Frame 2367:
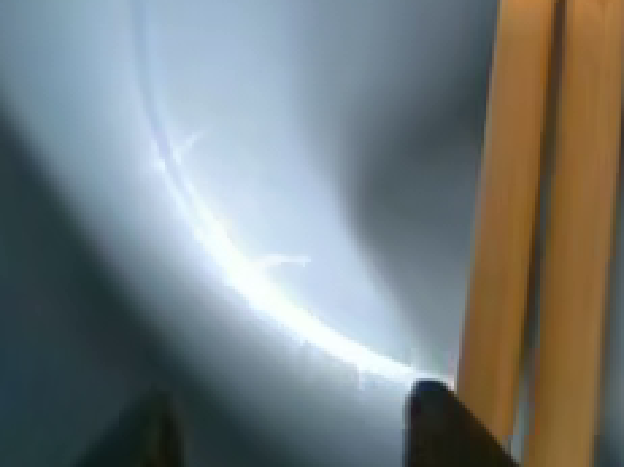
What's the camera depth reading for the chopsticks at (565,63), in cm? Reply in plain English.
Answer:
Relative to the camera, the chopsticks at (565,63) sits at a depth of 11.2 centimeters.
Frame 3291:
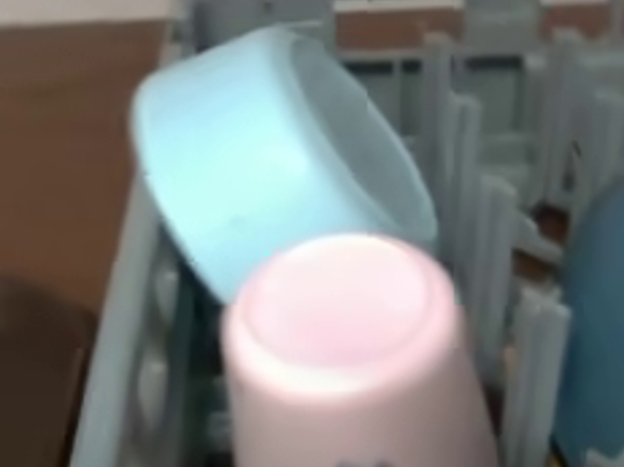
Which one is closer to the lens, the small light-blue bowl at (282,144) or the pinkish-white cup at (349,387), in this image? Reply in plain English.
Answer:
Of the small light-blue bowl at (282,144) and the pinkish-white cup at (349,387), the shallower in depth is the pinkish-white cup.
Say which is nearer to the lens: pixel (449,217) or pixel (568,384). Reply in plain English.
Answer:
Between pixel (449,217) and pixel (568,384), the one closer to the camera is pixel (568,384).
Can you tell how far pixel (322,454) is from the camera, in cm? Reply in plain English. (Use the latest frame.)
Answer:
Measured from the camera, pixel (322,454) is 20.1 centimeters away.
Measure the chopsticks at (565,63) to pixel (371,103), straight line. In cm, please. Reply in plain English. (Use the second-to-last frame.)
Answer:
The distance from the chopsticks at (565,63) to pixel (371,103) is 3.2 centimeters.
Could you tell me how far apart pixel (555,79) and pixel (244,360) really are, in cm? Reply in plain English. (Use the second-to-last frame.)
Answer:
Measured point to point, pixel (555,79) and pixel (244,360) are 6.5 centimeters apart.
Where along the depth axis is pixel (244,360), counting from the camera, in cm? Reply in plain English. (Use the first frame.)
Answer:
Looking through the camera, pixel (244,360) is about 14.3 centimeters away.
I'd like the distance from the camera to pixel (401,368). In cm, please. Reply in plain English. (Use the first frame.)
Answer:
Seen from the camera, pixel (401,368) lies at a depth of 14.2 centimeters.
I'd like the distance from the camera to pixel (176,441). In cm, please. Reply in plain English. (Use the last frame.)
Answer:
Looking through the camera, pixel (176,441) is about 24.8 centimeters away.
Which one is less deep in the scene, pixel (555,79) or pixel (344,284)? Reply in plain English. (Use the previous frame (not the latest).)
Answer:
Out of pixel (555,79) and pixel (344,284), closest to the camera is pixel (555,79).
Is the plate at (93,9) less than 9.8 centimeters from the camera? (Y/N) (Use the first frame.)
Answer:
N
